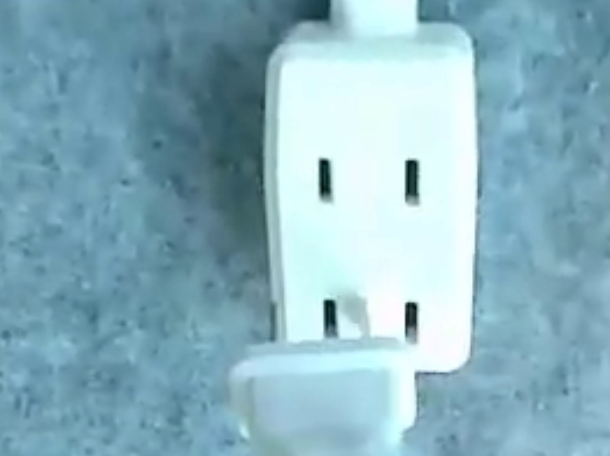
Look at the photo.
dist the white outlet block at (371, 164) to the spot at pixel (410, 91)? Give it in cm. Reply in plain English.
distance from the white outlet block at (371, 164) to the spot at pixel (410, 91) is roughly 1.1 cm

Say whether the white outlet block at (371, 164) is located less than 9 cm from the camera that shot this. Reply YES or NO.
NO.

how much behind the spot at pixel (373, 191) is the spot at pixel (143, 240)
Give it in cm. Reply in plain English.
Behind the spot at pixel (373, 191), at a greater camera distance, sits the spot at pixel (143, 240), by 2.8 cm.

